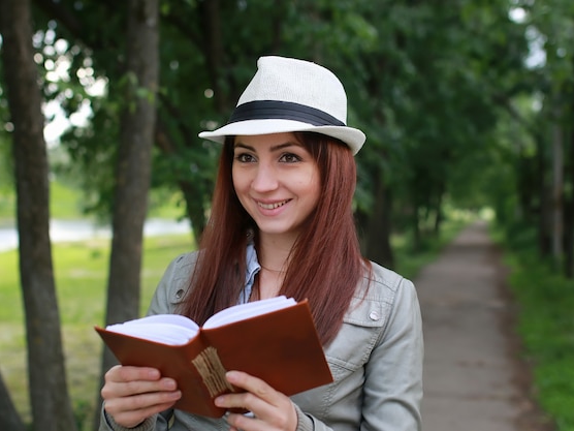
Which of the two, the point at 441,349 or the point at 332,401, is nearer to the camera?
the point at 332,401

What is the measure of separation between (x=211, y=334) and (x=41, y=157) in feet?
8.82

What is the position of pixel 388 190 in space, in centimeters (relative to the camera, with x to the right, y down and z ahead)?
(247, -60, 1641)

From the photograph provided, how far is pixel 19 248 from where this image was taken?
12.4ft

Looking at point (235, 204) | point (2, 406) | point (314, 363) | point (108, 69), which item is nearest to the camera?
point (314, 363)

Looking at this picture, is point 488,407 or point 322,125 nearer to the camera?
point 322,125

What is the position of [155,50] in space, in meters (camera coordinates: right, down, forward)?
(-0.80, -1.00, 4.09)

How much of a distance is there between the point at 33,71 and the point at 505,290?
1288 centimetres

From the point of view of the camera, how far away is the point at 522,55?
12807 millimetres

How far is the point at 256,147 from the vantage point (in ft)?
5.84

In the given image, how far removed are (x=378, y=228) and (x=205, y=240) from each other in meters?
12.7

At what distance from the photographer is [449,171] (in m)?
18.2

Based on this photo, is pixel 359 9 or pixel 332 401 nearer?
pixel 332 401

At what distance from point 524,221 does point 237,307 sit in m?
28.6

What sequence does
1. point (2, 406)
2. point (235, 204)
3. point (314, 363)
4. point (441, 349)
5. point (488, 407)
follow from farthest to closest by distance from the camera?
point (441, 349) → point (488, 407) → point (2, 406) → point (235, 204) → point (314, 363)

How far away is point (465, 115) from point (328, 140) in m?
14.3

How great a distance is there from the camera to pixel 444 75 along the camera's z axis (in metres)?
13.0

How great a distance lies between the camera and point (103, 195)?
6365 millimetres

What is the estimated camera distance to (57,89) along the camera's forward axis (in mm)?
4215

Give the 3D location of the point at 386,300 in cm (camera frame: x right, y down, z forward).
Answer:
(27, 23, 181)

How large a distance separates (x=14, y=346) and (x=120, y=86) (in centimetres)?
738

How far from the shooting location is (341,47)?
639cm

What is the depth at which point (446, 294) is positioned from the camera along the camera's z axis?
46.2 ft
